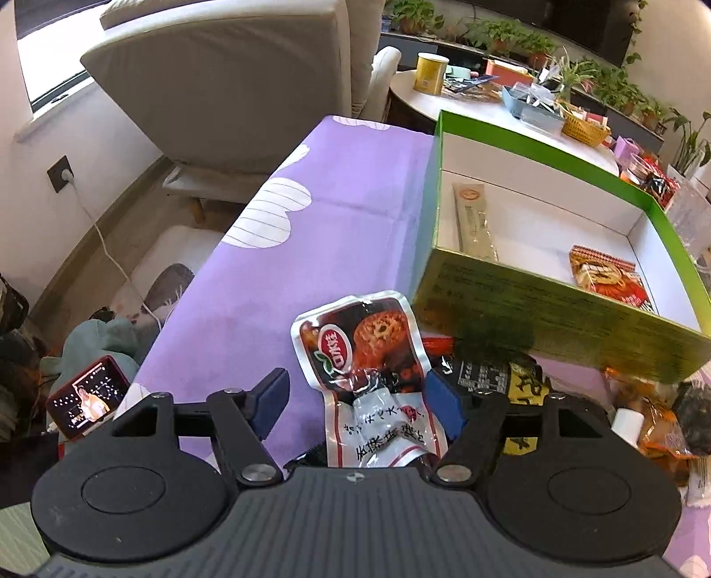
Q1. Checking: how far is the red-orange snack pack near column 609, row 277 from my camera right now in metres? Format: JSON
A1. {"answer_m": 0.219}

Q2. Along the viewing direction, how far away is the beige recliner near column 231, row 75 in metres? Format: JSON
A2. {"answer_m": 0.456}

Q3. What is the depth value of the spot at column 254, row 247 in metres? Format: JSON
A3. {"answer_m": 0.233}

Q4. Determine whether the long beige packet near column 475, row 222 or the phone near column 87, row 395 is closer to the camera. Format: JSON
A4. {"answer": "long beige packet"}

